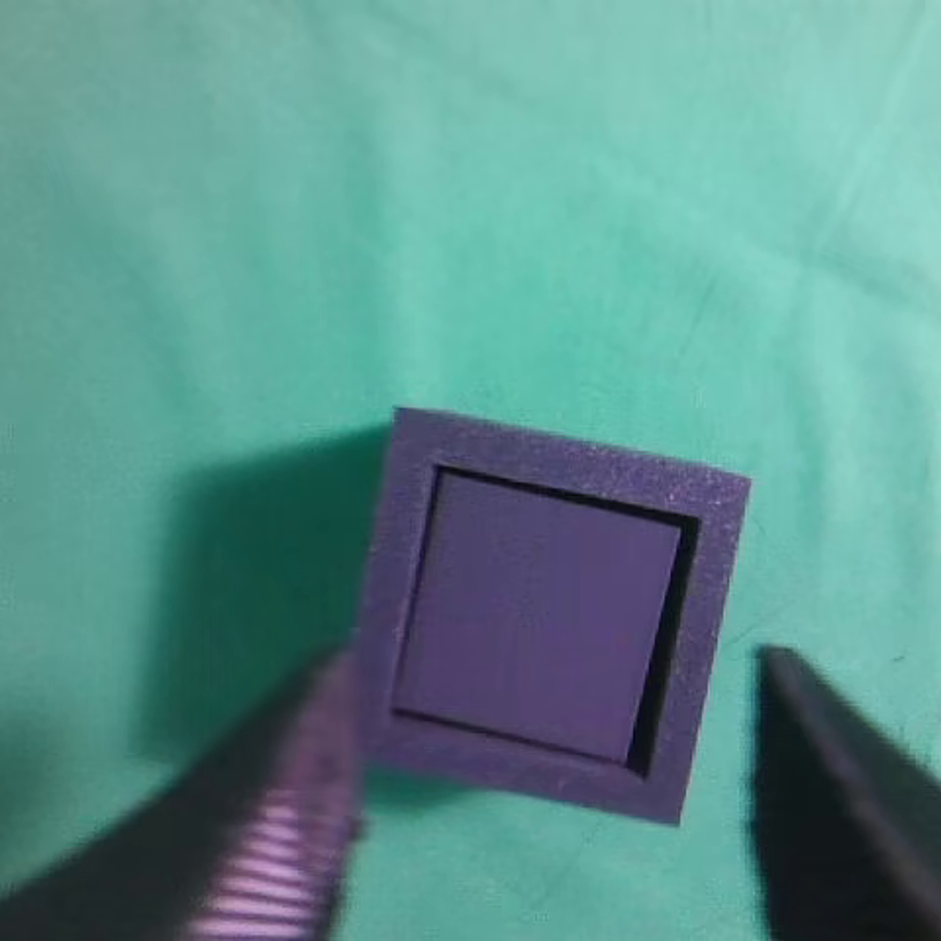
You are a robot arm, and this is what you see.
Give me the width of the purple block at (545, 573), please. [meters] The width across the purple block at (545, 573) works out to 0.083 m.
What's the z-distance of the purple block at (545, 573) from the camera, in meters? The purple block at (545, 573) appears at a camera distance of 0.227 m.
